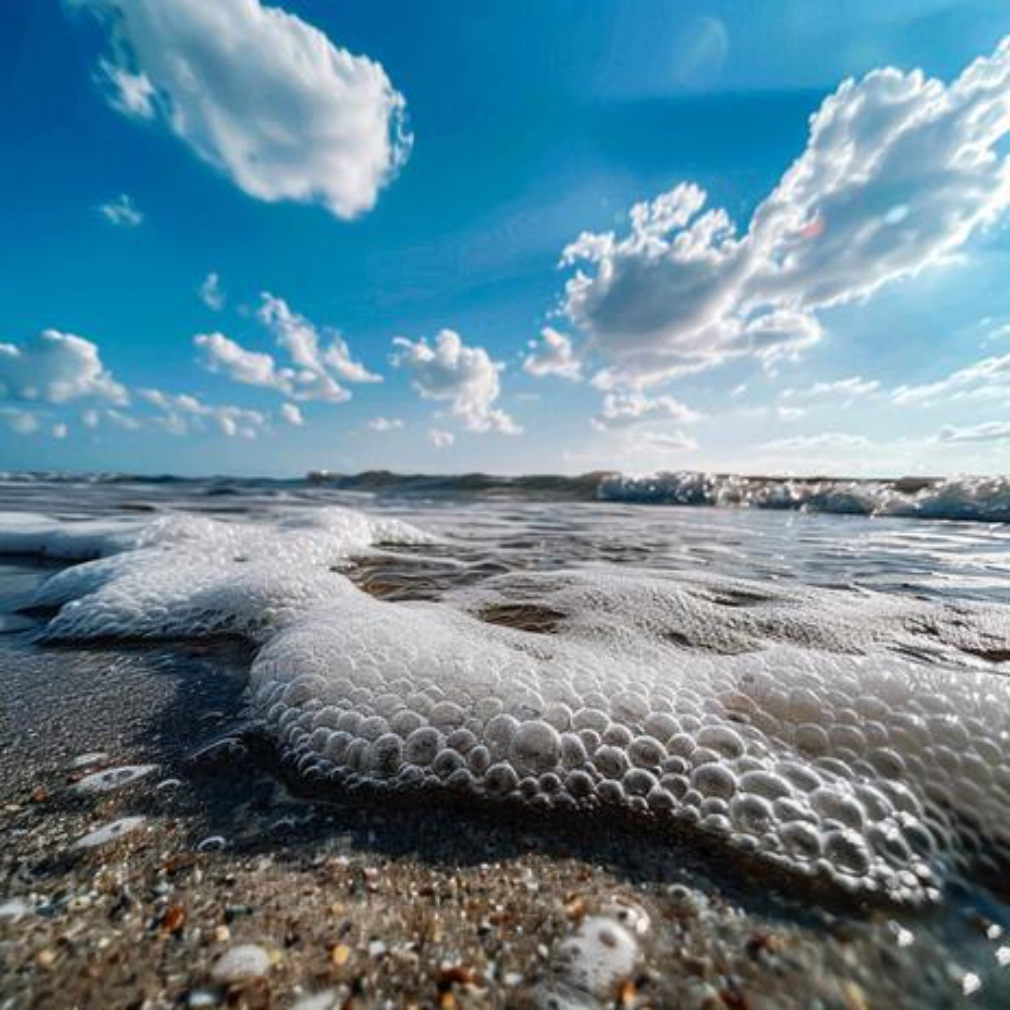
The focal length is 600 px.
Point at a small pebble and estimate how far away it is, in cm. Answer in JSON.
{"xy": [114, 778], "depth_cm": 15.8}
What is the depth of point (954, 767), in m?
0.164
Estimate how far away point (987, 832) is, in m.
0.145
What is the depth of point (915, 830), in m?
0.146
